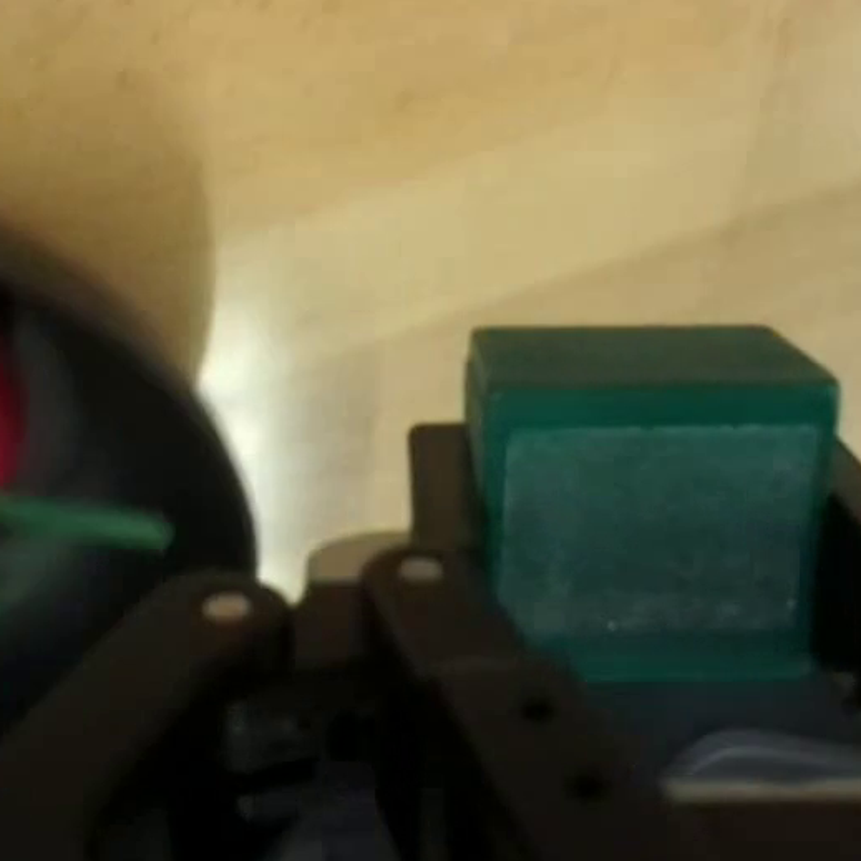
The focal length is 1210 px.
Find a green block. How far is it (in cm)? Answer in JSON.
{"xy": [652, 428], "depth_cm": 14.2}
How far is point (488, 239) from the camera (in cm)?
31.1
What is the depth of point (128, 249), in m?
0.29
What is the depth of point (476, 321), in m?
0.33
